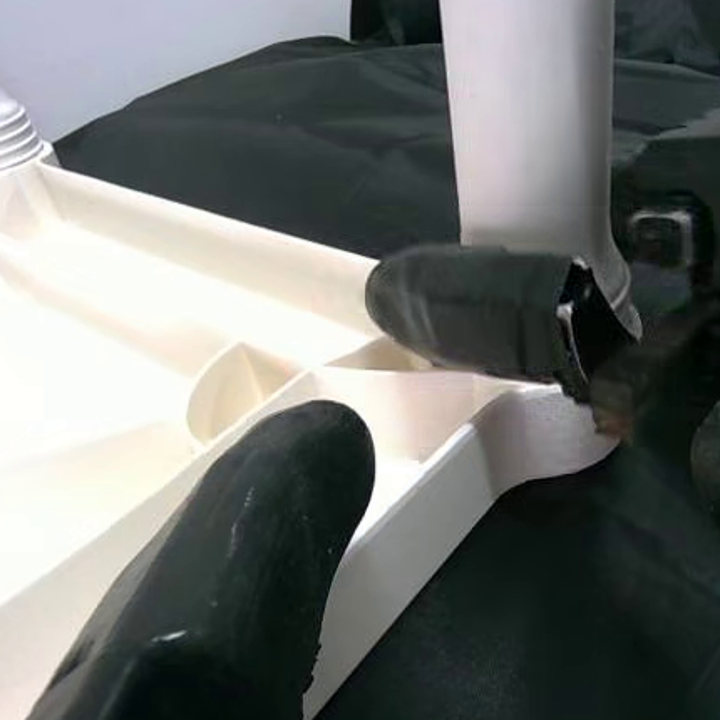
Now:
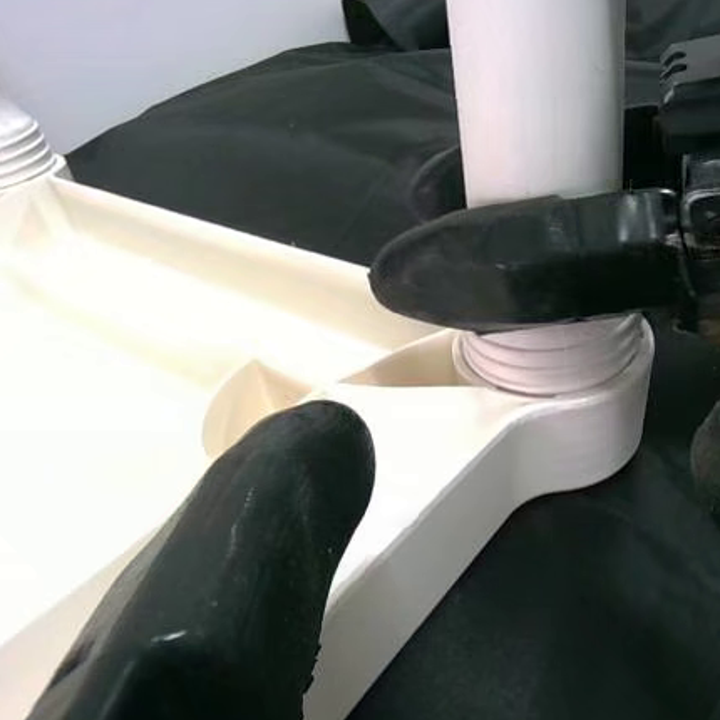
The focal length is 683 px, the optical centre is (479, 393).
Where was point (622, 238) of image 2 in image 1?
moved
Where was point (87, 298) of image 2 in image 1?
[73, 285]
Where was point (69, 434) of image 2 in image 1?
[53, 419]
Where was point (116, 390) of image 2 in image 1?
[100, 377]
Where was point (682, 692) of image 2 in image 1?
[657, 675]
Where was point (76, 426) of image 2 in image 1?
[59, 411]
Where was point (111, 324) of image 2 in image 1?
[96, 310]
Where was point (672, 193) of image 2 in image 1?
moved
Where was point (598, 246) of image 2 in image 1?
moved
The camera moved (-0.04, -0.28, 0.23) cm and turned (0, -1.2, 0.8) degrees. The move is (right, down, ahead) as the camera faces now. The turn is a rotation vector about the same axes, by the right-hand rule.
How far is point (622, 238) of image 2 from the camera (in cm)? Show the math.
In image 1: it moved, so can't triangulate
Estimated depth: about 11.9 cm
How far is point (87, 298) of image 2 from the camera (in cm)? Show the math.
In image 1: (73, 285)
Lens distortion: small
Corrected for the turn = (73, 285) rotated by (0, 1.2, -0.8) degrees = (91, 292)
Parallax in y = 292 - 298 = -6 px, too small to triangulate
Estimated depth: about 25.4 cm
